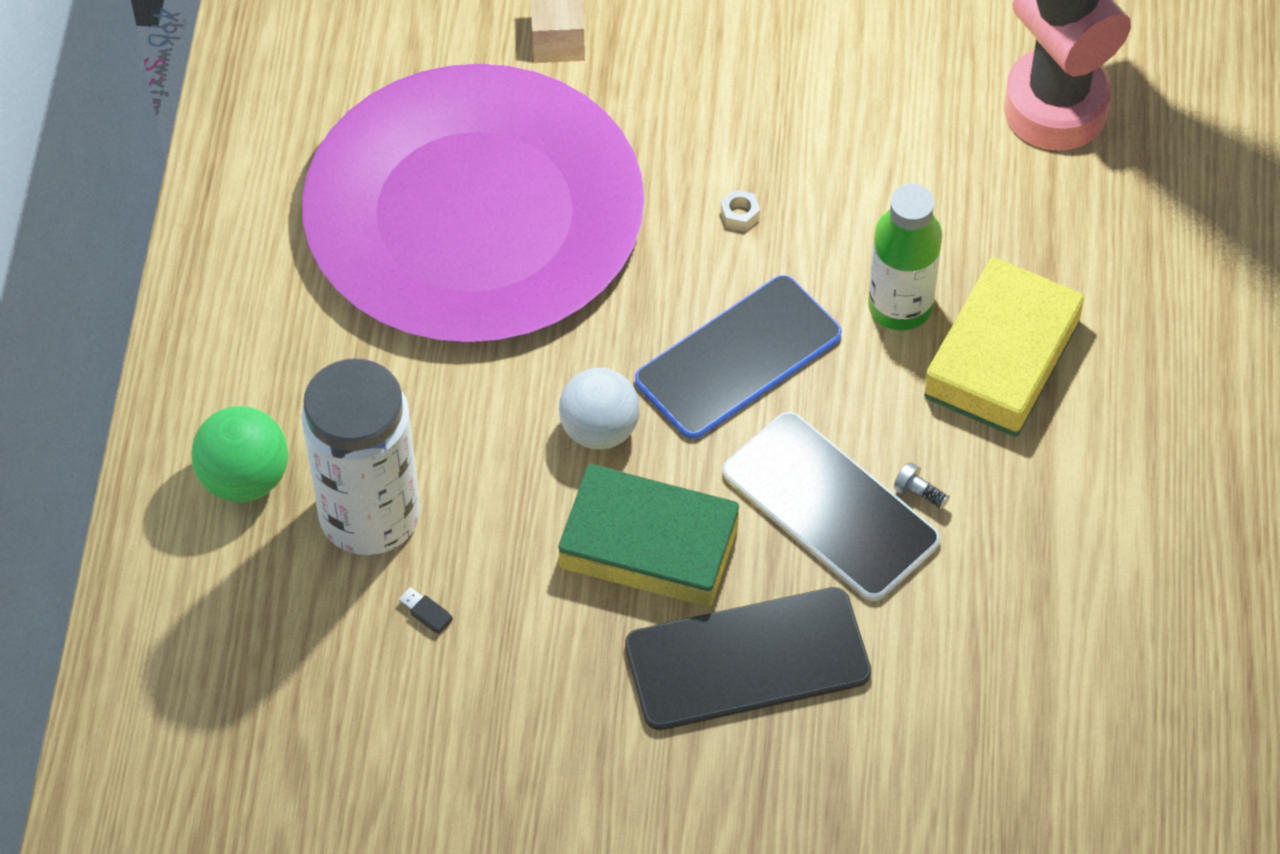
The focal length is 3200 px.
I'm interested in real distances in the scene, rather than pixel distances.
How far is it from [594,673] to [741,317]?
0.301 metres

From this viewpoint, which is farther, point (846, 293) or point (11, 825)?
point (11, 825)

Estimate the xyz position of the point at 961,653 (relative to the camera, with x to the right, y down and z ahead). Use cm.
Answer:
(21.7, 15.3, 216.3)

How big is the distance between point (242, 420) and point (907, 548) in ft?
1.522

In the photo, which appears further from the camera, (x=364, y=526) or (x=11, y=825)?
(x=11, y=825)

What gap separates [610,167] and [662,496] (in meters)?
0.293

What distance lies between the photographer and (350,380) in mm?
2100

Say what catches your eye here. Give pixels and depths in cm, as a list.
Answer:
- nut (742, 202): 235.4 cm
- bottle (905, 260): 222.7 cm

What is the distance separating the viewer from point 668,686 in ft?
7.026

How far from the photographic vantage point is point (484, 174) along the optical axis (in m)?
2.371

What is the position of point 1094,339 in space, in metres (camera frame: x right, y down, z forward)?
(0.326, -0.063, 2.297)

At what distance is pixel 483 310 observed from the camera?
229.9 centimetres

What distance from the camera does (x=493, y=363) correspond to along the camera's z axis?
228.8 centimetres

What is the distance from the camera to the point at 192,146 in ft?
7.843

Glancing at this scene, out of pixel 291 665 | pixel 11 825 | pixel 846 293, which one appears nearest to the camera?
pixel 291 665

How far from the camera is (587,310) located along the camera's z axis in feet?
7.583

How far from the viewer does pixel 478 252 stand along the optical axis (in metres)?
2.334

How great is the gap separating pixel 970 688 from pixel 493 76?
0.606 m
